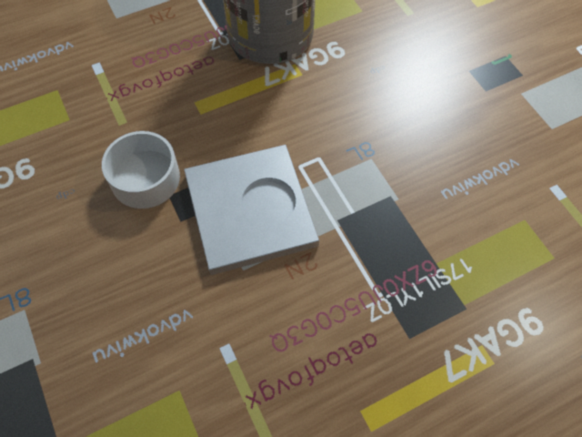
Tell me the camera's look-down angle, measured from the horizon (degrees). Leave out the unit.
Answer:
62
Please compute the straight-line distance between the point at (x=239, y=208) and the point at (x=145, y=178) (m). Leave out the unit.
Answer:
0.078
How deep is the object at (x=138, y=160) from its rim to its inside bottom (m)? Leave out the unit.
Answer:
0.022
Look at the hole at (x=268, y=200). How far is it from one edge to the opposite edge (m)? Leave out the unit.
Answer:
0.039
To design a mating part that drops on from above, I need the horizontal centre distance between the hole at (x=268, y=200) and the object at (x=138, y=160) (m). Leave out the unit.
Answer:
0.096
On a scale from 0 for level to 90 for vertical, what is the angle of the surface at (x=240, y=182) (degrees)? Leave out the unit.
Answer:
0
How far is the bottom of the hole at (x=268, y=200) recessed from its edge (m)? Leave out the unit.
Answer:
0.005
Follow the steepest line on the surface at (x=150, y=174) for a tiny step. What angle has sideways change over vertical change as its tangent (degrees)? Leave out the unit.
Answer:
90
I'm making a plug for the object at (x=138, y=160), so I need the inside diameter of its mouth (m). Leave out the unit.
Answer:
0.047
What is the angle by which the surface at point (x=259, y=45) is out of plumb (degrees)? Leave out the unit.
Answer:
0
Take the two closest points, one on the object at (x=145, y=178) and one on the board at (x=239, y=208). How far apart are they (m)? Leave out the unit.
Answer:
0.005
